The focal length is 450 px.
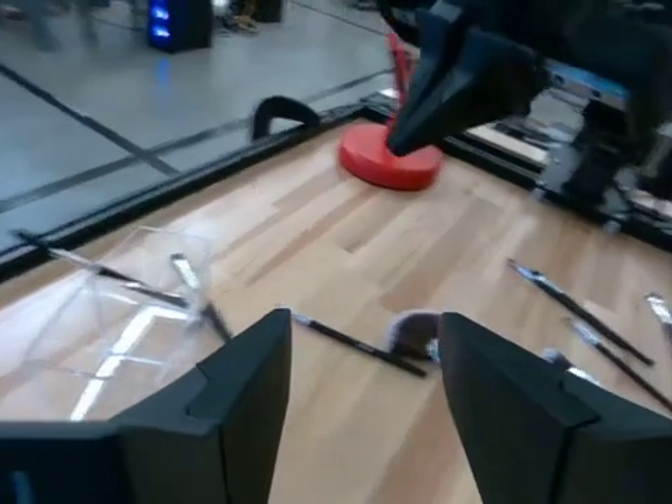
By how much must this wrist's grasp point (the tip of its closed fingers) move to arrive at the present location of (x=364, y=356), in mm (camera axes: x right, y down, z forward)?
(14, 65, 262)

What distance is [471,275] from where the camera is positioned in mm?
485

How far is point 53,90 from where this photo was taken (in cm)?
253.2

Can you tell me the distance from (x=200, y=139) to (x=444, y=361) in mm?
2500

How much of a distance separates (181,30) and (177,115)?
3.623ft

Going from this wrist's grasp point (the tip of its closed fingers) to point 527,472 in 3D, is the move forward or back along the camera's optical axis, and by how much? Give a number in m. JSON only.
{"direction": "back", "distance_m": 0.039}

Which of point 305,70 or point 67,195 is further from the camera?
point 305,70

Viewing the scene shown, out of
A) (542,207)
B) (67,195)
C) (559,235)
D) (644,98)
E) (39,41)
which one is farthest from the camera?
(39,41)

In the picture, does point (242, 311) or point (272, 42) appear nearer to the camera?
point (242, 311)

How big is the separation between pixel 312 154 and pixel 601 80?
455mm

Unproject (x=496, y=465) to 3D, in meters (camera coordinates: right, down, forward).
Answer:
(0.028, 0.038, 0.079)

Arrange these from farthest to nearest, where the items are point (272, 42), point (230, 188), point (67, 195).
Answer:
point (272, 42), point (67, 195), point (230, 188)

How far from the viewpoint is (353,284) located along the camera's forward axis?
17.22 inches

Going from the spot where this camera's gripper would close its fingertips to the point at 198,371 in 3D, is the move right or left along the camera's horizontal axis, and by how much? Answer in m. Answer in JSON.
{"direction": "left", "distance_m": 0.031}

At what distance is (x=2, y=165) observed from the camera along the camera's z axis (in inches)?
74.90

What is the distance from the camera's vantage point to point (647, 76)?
19.7 centimetres

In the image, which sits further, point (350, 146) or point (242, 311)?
point (350, 146)

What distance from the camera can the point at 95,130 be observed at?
2.264 meters

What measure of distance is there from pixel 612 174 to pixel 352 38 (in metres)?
4.444

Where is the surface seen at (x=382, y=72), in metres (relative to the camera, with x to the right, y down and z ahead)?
(0.407, -1.562, 3.949)

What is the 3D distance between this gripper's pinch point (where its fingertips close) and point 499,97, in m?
0.199

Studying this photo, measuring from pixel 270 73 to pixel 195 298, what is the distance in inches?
129.99

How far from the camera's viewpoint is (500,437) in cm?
7.7

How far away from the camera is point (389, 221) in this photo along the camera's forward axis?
538mm

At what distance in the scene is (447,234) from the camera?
1.767 feet

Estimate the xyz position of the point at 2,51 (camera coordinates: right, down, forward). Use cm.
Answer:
(-208.2, -125.2, 279.7)

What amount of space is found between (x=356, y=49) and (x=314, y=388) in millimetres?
4437
